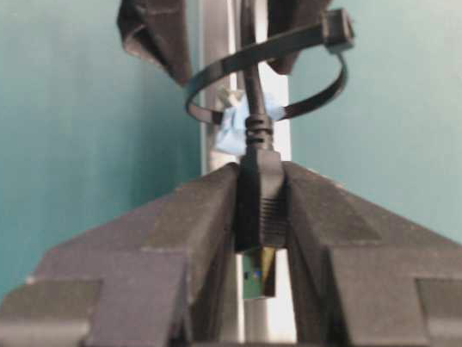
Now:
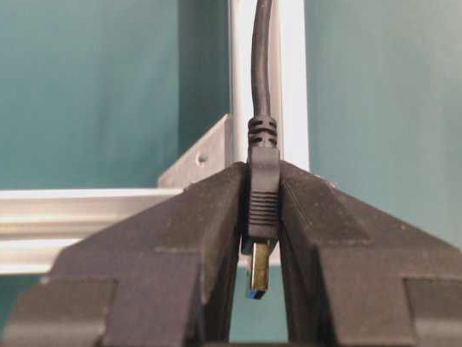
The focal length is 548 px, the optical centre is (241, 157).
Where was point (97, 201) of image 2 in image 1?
out of view
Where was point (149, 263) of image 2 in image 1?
on the gripper
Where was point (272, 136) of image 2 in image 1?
moved
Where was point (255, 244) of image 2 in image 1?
moved
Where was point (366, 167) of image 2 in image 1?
out of view
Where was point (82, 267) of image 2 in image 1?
on the gripper
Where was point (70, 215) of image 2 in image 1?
out of view
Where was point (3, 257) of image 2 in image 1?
out of view
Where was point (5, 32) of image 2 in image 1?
out of view
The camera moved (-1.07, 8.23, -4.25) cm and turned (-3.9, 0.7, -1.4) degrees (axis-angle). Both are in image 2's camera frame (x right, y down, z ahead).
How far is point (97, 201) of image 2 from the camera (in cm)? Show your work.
Match in image 1: out of view, so can't triangulate
Depth ≈ 20.3 cm
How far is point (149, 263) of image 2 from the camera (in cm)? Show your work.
Match in image 1: it moves with the camera, so can't triangulate
Depth ≈ 7.8 cm
